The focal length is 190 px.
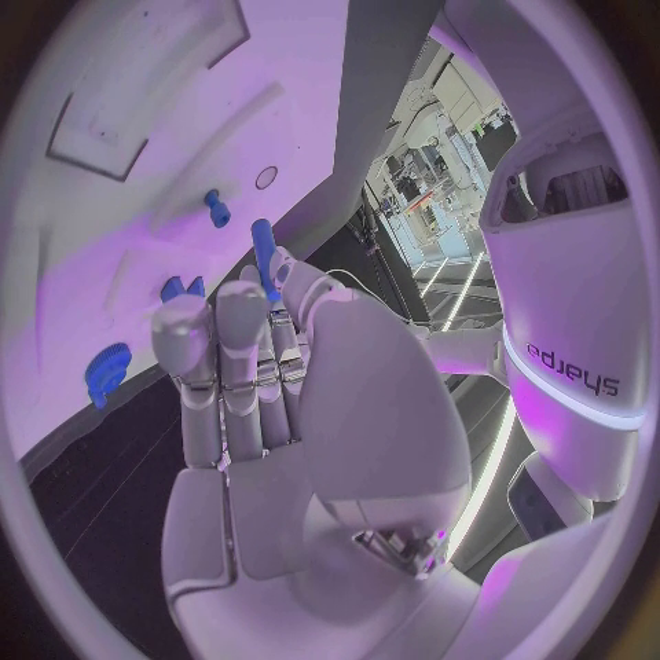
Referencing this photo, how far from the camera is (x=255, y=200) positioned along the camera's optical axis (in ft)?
0.51

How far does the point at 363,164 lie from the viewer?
276 mm

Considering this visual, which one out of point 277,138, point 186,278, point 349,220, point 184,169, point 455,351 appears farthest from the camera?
point 349,220

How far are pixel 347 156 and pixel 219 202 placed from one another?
7.59 inches

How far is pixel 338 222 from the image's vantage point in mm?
532

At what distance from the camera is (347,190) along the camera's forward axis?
34.3cm

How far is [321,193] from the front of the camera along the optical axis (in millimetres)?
267

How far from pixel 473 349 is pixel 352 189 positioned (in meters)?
0.41

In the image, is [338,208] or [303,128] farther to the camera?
[338,208]

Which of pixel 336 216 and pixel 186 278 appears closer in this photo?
pixel 186 278

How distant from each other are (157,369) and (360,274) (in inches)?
26.20

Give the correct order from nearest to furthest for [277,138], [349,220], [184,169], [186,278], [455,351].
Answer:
[184,169] < [277,138] < [186,278] < [455,351] < [349,220]

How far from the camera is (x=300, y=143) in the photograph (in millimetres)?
134

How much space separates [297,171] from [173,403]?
1009mm

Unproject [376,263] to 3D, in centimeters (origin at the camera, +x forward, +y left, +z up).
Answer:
(68.2, -20.2, 20.5)

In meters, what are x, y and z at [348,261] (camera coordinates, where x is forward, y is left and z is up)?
(0.678, -0.094, 0.204)

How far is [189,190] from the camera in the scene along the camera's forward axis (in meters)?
0.09

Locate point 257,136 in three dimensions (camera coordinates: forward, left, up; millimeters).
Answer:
(96, 45, 106)

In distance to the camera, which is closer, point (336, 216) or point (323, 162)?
point (323, 162)

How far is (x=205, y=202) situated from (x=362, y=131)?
0.646 feet

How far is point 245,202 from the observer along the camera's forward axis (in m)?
0.15

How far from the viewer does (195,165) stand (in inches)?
3.05

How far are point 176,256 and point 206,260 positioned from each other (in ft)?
0.15
